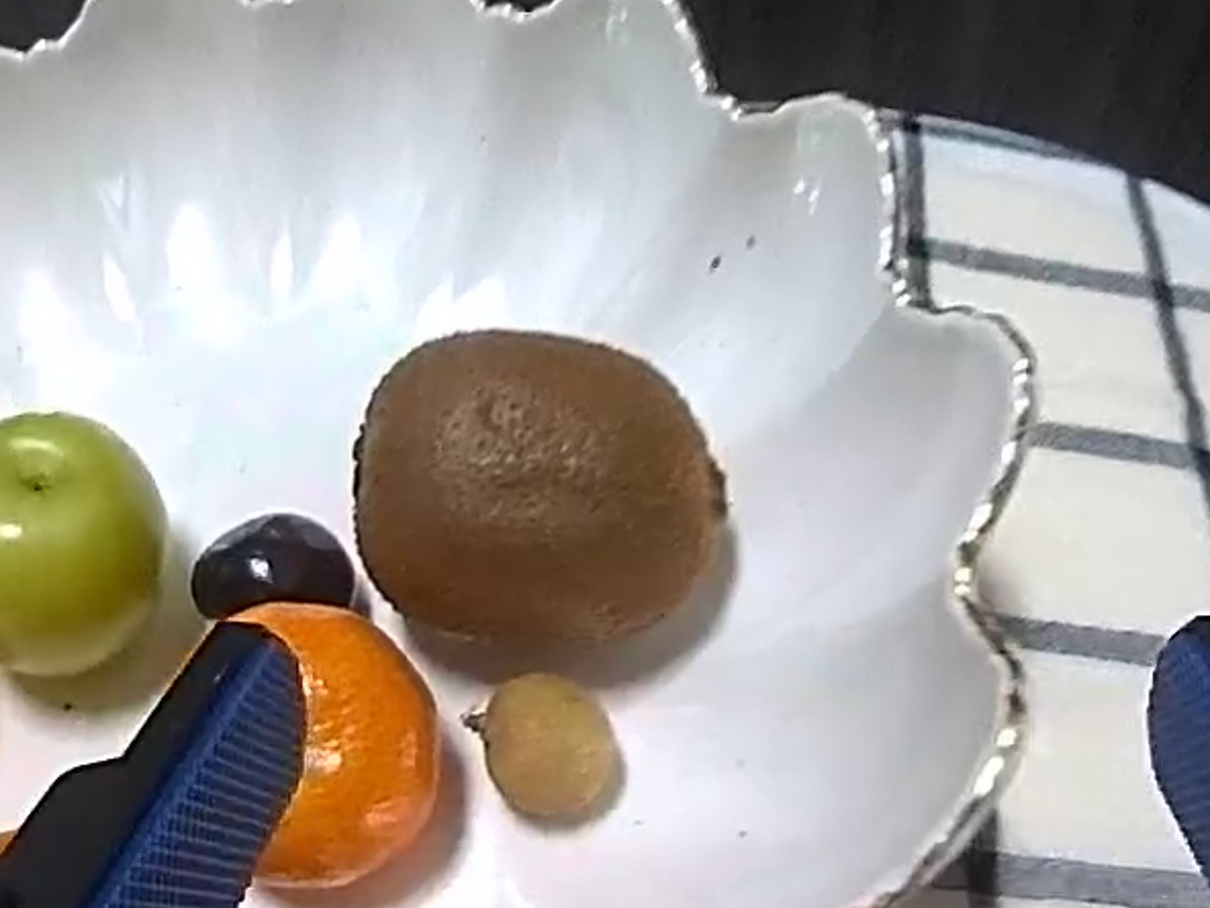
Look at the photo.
If a flashlight at the kiwi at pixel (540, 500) were aimed straight at the dark grape at pixel (278, 555), which way across the photo would its beam point, left or right?
Options: right | left
left
A robot computes the horizontal offset from the dark grape at pixel (278, 555) to the kiwi in image pixels, with x increasing rightward. Is that offset negative or positive?
Options: positive | negative
positive
If an object sitting exactly at the photo's centre swapped places with the white scalloped bowl at pixel (176, 221), which way would that object move, left or right?
Options: left | right
left
